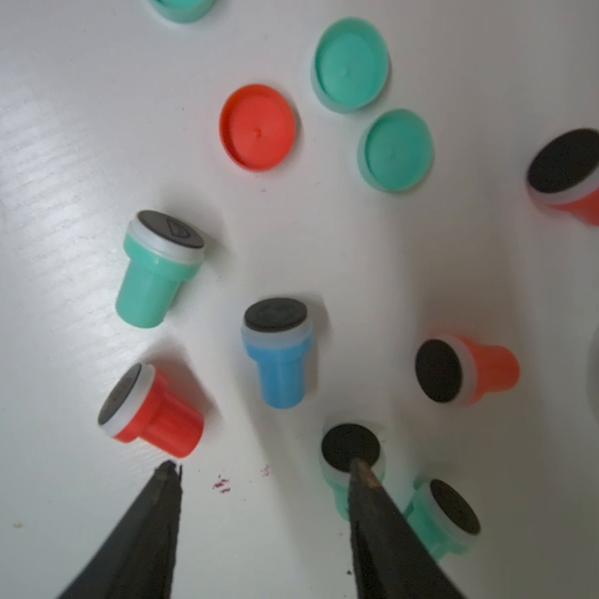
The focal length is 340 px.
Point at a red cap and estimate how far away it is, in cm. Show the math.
Location: (259, 128)
Edges: (229, 155), (284, 100)
Apparent size = √((284 − 229)² + (155 − 100)²) = 78 px
Physical size ≈ 2.6 cm
Depth = focal length × physical size / apparent size = 340 × 2.6 / 78 = 11.3 cm
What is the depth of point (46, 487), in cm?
14.2
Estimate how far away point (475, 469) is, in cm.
16.2
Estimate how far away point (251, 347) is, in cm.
12.0
